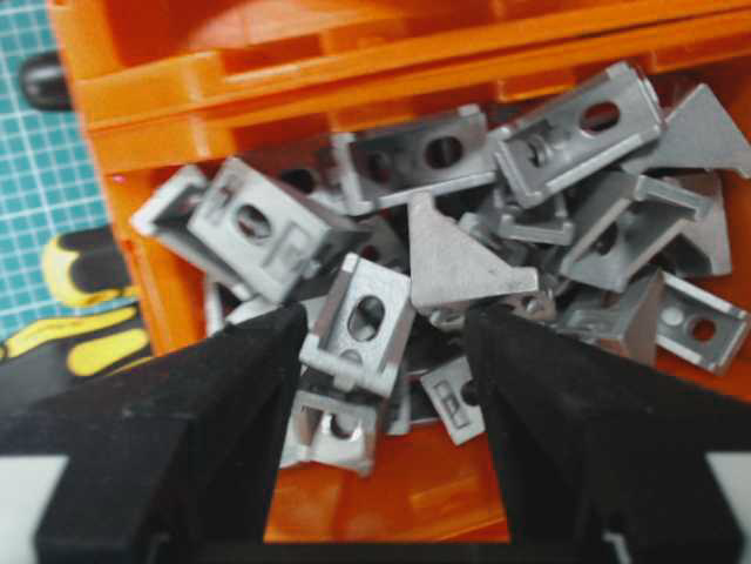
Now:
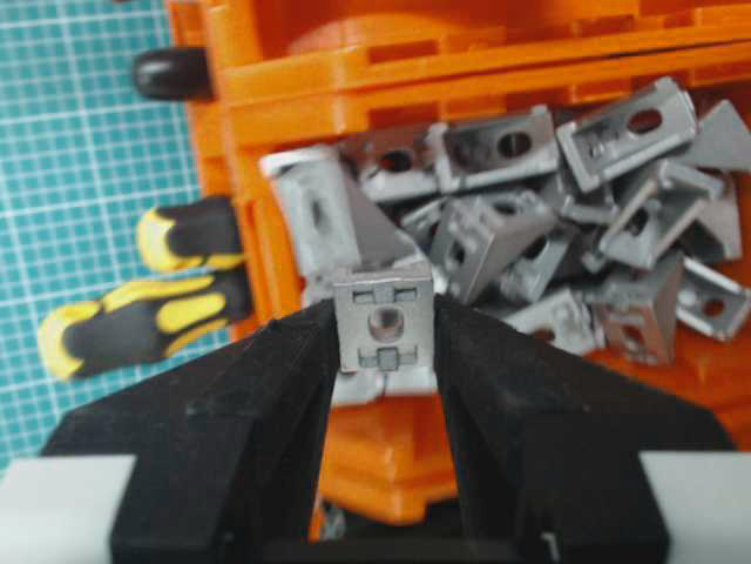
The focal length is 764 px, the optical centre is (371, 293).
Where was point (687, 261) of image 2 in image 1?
[667, 277]
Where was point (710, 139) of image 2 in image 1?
[685, 132]
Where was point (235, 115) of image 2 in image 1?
[93, 139]
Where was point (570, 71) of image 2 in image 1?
[493, 64]
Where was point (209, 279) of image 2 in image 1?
[130, 311]
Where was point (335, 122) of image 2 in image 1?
[196, 145]
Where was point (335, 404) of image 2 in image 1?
hidden
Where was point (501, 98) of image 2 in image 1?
[408, 102]
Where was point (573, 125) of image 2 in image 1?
[505, 129]
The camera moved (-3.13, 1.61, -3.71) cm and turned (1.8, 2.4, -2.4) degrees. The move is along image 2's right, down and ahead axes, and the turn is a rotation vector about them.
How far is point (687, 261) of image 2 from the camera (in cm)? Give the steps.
Match in image 1: (667, 277)
Lens distortion: small
With the camera's turn undone = (667, 277) rotated by (-1.8, -2.4, 2.4) degrees = (631, 313)
Shift in x = 631 - 687 = -56 px
Pixels from centre = 631 - 371 = 260 px
Depth = (focal length * move right - pixels from centre * move ahead) / shift = (764 * (-3.13) - 260 * (-3.71)) / (-56) = (-2391.32 - (-964.6)) / (-56) = -1426.72 / (-56) = 25.5 cm
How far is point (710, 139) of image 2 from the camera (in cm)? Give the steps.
Match in image 1: (685, 132)
Lens distortion: small
With the camera's turn undone = (685, 132) rotated by (-1.8, -2.4, 2.4) degrees = (652, 172)
Shift in x = 652 - 710 = -58 px
Pixels from centre = 652 - 371 = 281 px
Depth = (focal length * move right - pixels from centre * move ahead) / shift = (764 * (-3.13) - 281 * (-3.71)) / (-58) = (-2391.32 - (-1042.51)) / (-58) = -1348.81 / (-58) = 23.3 cm
